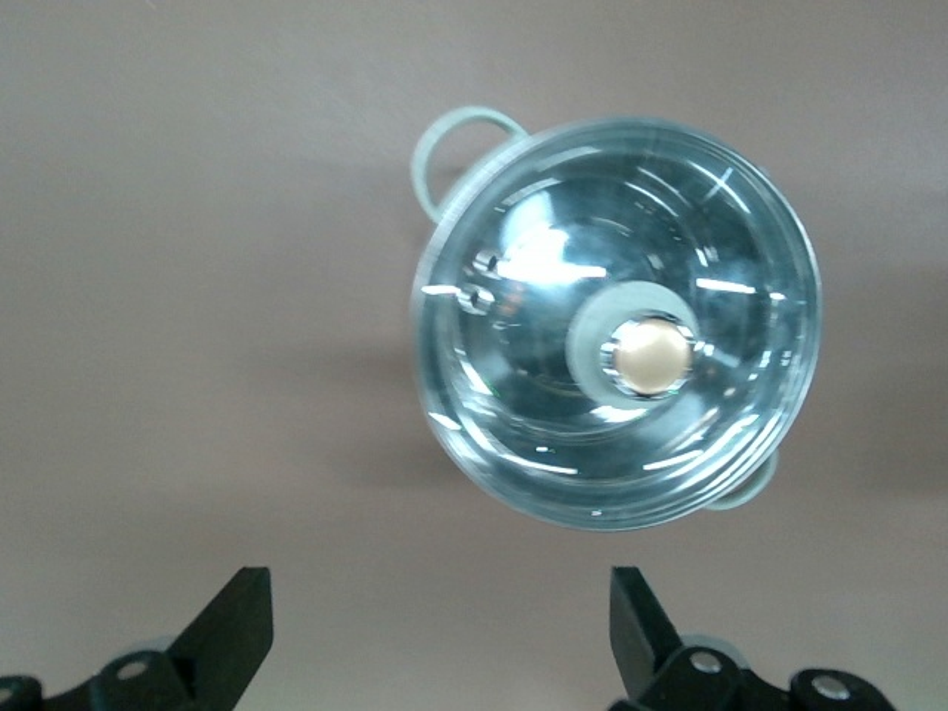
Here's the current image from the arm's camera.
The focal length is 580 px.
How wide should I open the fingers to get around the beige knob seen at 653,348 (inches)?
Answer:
I'd estimate 1.5 in.
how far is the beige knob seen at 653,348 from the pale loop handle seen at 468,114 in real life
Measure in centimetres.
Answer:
About 16.1 cm apart.
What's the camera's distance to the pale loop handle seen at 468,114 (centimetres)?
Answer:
I'd say 31.3 cm.
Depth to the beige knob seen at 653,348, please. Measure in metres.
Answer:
Close to 0.278 m.
